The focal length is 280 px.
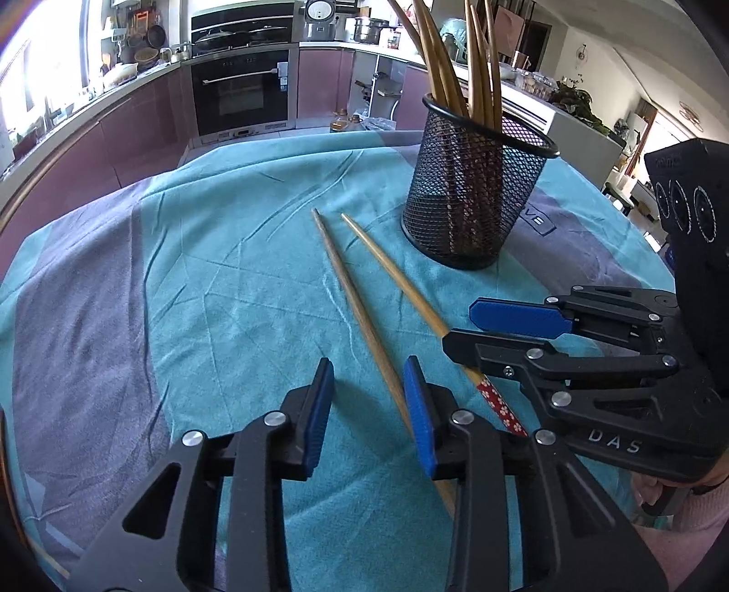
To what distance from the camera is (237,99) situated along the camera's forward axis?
1566 millimetres

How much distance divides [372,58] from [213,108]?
4.009 ft

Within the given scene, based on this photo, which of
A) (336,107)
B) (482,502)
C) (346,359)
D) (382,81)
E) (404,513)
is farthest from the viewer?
(336,107)

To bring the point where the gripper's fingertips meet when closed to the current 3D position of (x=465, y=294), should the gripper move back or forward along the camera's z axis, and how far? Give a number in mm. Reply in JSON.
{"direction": "forward", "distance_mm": 35}

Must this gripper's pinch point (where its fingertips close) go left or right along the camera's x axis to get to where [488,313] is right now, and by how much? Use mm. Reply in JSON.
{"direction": "right", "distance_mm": 66}

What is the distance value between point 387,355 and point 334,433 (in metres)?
0.046

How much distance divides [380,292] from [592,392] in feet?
0.391

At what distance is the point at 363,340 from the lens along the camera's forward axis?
14.0cm

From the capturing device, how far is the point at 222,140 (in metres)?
1.778

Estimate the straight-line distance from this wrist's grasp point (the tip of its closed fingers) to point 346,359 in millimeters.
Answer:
11

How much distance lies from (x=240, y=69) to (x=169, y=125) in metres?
0.692

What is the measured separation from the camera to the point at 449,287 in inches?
6.62

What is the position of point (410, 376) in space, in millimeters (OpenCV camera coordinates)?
(17, 32, 107)

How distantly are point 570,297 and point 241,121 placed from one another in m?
2.379

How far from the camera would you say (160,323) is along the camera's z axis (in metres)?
0.126

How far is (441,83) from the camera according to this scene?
5.13 inches

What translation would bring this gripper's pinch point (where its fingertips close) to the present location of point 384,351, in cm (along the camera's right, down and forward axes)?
(0.9, -0.7, 0.5)

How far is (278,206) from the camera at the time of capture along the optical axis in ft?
0.639

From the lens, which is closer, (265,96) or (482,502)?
(482,502)

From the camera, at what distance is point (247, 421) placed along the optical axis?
107 mm

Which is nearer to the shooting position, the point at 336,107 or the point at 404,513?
the point at 404,513

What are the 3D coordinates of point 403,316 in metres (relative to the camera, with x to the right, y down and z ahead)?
(0.019, 0.012, 0.151)

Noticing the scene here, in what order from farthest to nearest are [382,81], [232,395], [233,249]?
[382,81], [233,249], [232,395]

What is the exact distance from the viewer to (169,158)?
4.017ft

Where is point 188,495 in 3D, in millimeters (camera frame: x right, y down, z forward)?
(-41, 47, 42)

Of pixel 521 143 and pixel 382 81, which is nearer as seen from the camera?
pixel 521 143

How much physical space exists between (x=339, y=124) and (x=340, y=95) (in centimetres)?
61.7
